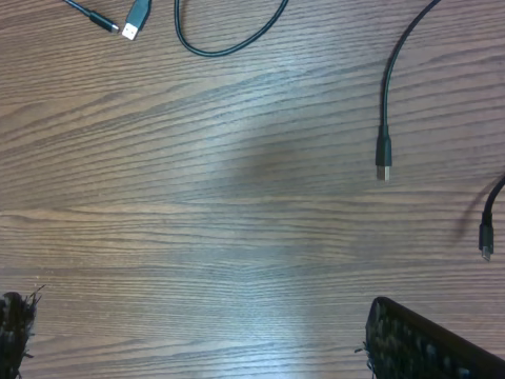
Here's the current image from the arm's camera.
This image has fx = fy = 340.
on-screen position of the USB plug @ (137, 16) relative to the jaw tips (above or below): Above.
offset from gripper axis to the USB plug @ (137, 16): Left by 6.7 cm, then up by 8.6 cm.
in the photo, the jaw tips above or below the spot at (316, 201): Below.
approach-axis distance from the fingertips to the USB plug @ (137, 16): 29.9 cm.
